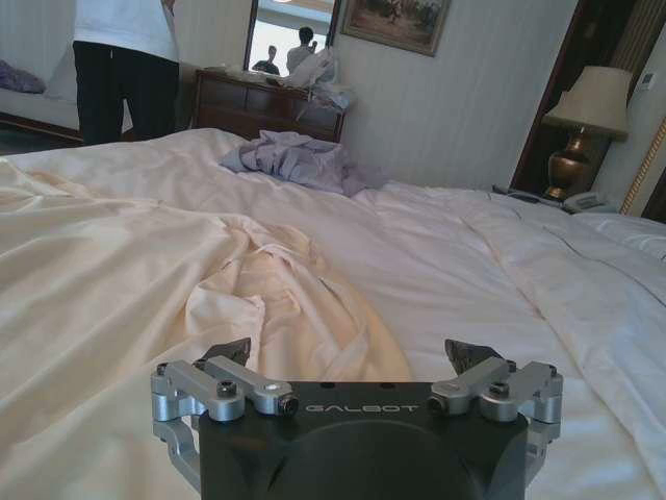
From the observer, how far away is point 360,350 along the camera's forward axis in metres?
0.415

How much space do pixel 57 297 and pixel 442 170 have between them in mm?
3529

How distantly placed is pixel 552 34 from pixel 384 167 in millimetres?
1653

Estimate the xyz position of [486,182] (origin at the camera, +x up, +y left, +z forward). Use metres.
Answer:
(0.621, -1.403, 3.602)

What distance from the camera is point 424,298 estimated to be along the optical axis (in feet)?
1.973

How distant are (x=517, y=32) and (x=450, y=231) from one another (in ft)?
9.994

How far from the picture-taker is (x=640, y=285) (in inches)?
26.82

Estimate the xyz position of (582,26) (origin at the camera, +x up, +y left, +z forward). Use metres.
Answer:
(1.712, -1.922, 3.054)

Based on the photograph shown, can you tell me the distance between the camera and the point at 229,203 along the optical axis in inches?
32.65

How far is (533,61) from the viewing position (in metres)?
3.267

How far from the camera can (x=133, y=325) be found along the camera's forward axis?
38.7cm

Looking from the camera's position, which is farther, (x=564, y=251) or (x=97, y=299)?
(x=564, y=251)

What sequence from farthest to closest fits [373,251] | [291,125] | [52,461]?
[291,125], [373,251], [52,461]

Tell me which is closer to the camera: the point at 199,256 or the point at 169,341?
the point at 169,341

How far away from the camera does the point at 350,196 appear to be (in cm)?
121.8

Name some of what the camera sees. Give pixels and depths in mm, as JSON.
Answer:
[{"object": "cream shirt", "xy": [208, 293], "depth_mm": 447}]

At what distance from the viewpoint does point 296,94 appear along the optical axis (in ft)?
9.940

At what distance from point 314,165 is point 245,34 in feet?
8.668
